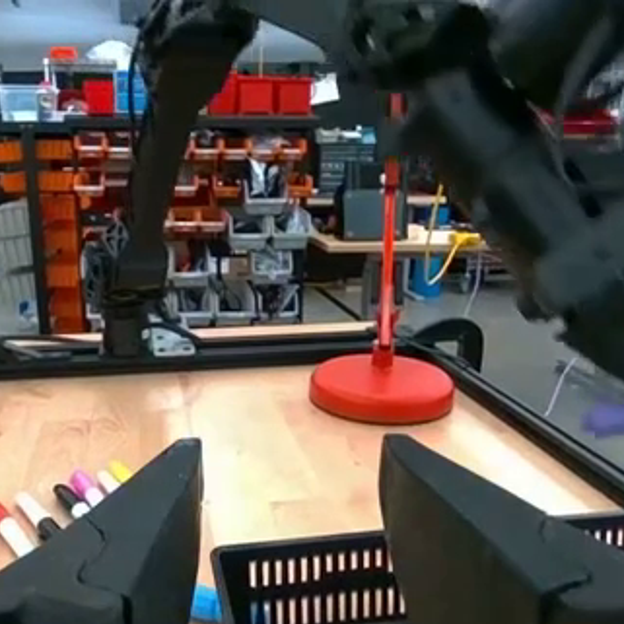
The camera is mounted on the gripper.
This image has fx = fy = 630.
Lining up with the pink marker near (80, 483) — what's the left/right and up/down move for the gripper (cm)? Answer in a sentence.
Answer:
The planar move that aligns the end effector with the pink marker near (80, 483) is 12.2 cm left and 20.8 cm down.
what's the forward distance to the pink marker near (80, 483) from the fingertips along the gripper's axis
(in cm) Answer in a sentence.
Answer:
The fingertips would come level with the pink marker near (80, 483) after a forward move of 32.0 cm.
